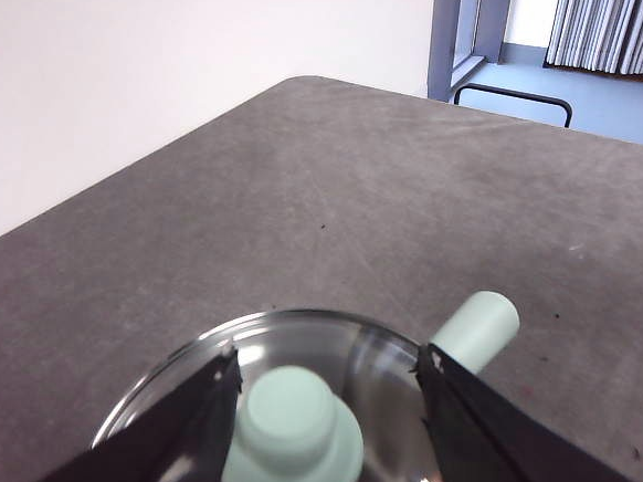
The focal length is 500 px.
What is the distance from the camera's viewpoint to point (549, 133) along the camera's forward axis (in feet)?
2.29

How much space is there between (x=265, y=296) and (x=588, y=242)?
33.2cm

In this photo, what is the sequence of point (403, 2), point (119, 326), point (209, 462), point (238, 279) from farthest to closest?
point (403, 2), point (238, 279), point (119, 326), point (209, 462)

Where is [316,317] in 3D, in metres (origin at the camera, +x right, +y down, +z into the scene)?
(-0.003, 0.040, 0.260)

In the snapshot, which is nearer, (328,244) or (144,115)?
(328,244)

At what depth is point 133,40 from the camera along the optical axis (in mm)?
606

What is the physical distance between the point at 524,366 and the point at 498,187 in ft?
0.87

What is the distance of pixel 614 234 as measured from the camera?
0.52 meters

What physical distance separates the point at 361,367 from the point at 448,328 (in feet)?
0.21

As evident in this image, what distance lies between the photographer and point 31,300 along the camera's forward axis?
0.47 metres

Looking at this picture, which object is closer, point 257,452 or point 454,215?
point 257,452

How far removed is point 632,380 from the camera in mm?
383

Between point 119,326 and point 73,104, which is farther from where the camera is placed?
point 73,104

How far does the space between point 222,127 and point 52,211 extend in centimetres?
26.3

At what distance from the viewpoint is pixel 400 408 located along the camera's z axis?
0.23 metres

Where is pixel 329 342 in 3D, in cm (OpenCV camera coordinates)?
(0.4, 5.0, 25.0)

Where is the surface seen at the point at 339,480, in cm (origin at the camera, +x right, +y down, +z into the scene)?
(0.6, 7.9, 16.6)

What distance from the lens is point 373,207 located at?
1.879ft

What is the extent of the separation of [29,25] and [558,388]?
22.94 inches

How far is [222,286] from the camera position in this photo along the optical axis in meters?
0.48

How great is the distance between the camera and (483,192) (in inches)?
23.15

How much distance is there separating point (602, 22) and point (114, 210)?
287.0 centimetres

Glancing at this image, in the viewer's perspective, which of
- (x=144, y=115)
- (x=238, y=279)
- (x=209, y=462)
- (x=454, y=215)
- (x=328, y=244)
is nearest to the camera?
(x=209, y=462)
